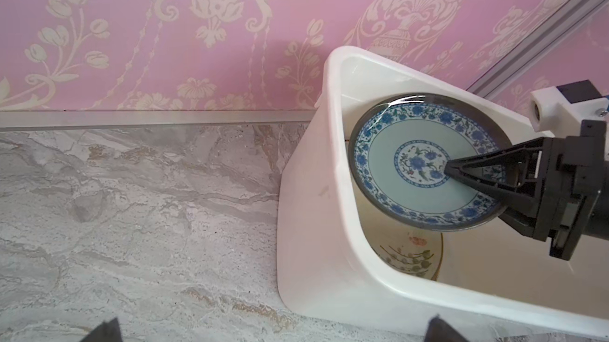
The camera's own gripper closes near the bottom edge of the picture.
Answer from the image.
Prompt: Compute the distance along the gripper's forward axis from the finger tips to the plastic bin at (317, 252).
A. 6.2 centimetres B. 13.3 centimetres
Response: B

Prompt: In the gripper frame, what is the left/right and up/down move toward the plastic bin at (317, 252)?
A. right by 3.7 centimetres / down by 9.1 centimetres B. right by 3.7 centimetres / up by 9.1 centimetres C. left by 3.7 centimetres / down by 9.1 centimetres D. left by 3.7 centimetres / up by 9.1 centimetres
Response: A

